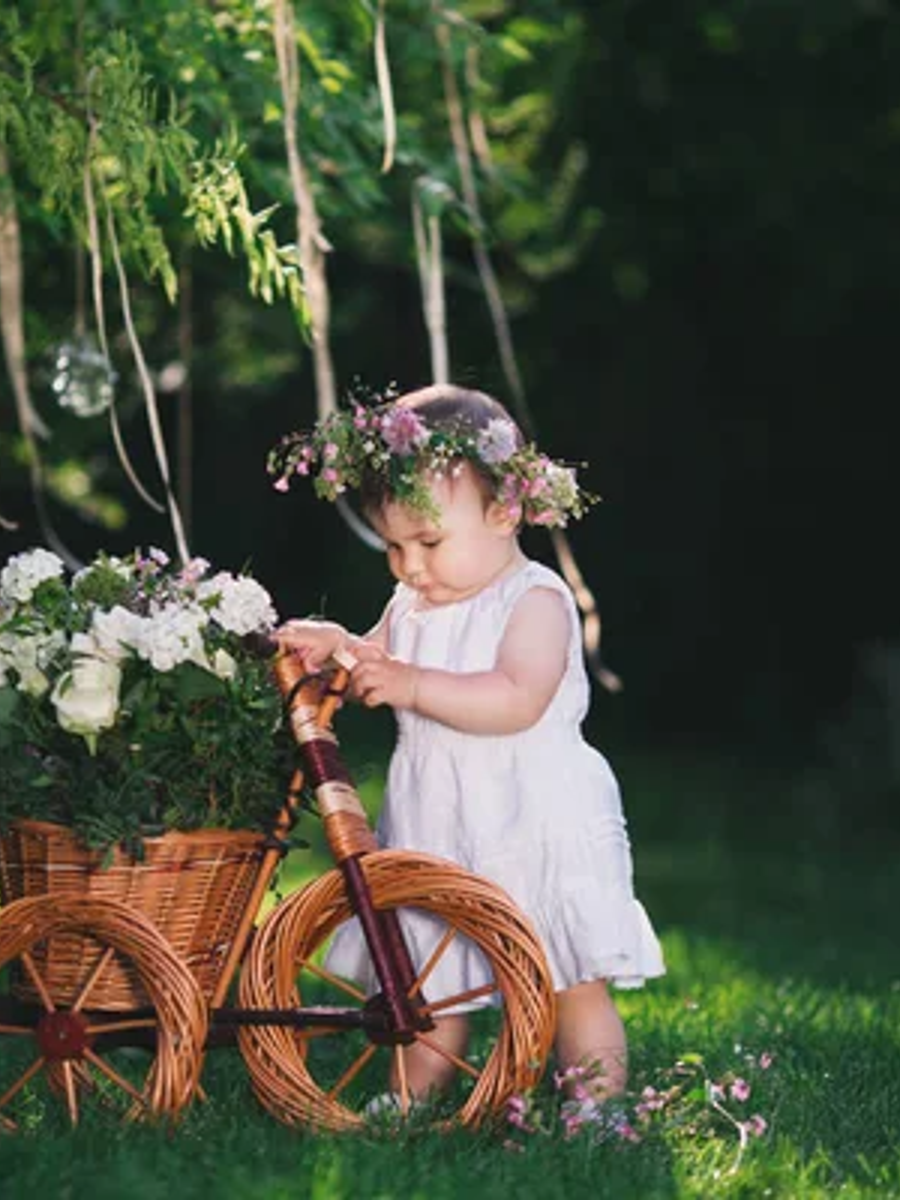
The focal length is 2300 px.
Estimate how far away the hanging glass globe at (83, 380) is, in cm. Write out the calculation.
Endpoints: (84, 333), (84, 418)
Actual size ≈ 19.6 cm
Apparent size = 418 - 333 = 85 px
Distance = focal length · actual size / apparent size = 2300 · 19.6 / 85 = 530.4 cm
